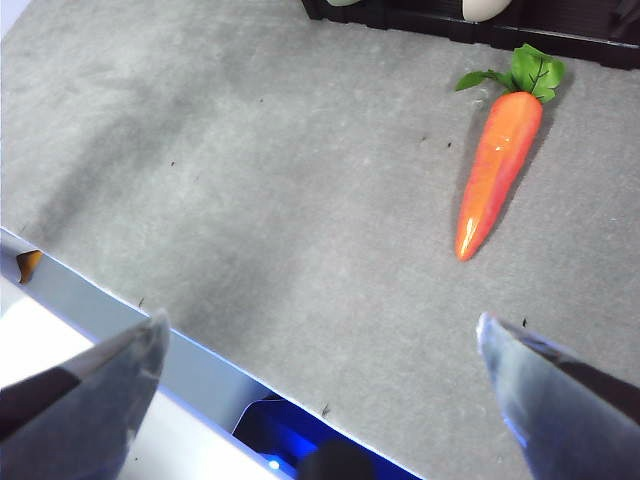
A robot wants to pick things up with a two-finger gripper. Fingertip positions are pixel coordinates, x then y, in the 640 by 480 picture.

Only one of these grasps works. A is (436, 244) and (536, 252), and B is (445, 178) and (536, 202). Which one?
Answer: B

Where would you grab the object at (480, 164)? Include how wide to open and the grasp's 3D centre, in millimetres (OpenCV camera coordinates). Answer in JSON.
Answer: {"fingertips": [[458, 175], [525, 192]], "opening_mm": 54, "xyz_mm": [132, -44, 365]}

